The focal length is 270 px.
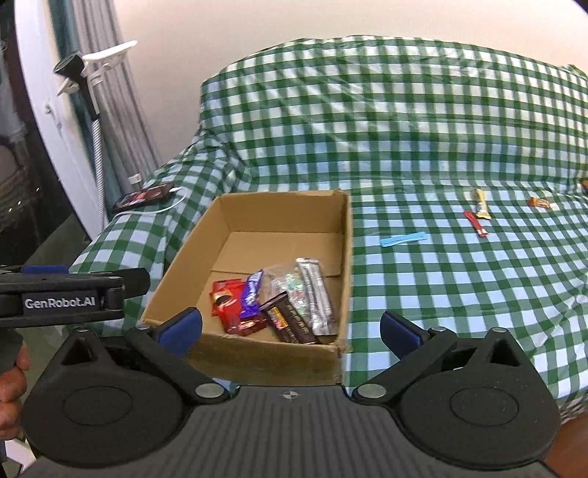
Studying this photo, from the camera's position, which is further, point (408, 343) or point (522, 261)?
point (522, 261)

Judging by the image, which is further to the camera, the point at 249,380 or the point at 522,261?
the point at 522,261

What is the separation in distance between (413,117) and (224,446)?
82.6 cm

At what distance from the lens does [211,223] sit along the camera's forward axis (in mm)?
566

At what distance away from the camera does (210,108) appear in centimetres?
75.5

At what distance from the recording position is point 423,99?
0.636 meters

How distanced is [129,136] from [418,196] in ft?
3.582

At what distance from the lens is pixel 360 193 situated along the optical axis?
75.9 centimetres

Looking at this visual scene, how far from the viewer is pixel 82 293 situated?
0.373 ft

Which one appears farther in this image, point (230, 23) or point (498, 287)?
point (230, 23)

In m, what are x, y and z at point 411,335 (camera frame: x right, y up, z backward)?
(0.047, -0.035, -0.096)

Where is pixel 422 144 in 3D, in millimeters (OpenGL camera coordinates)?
(379, 295, -694)

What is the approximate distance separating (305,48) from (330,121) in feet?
0.788

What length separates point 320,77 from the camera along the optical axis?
26.46 inches

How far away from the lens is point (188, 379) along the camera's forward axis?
6.1 cm

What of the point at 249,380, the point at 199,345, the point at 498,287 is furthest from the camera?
the point at 498,287

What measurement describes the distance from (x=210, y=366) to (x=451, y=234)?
1.901ft

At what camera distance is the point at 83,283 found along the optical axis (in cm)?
11.3

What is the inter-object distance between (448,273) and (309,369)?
355 millimetres

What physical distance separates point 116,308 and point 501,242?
28.16 inches

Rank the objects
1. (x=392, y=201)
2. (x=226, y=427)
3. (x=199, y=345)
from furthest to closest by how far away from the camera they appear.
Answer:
1. (x=392, y=201)
2. (x=199, y=345)
3. (x=226, y=427)

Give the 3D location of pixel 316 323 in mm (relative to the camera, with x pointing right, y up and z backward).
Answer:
(39, -119, -412)

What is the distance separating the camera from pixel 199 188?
2.174 ft
